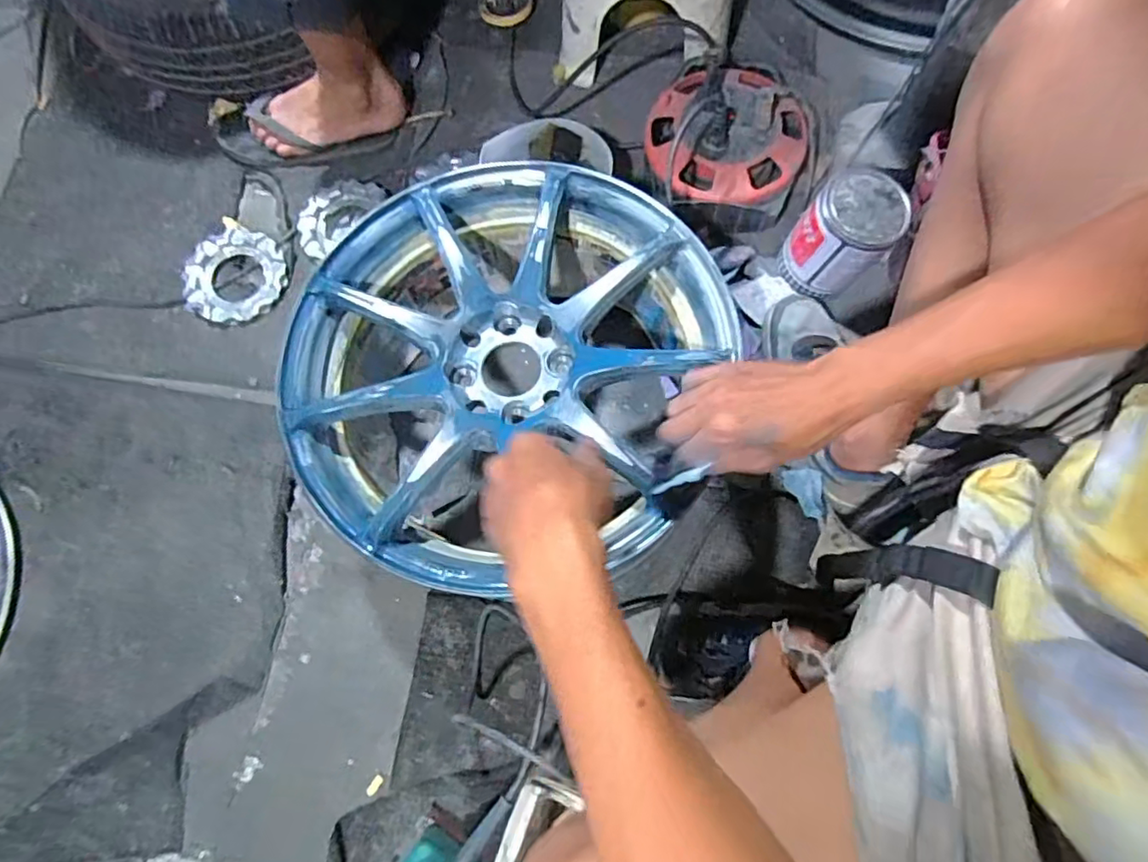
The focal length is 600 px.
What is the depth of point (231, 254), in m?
0.802
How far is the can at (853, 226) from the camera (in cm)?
72.5
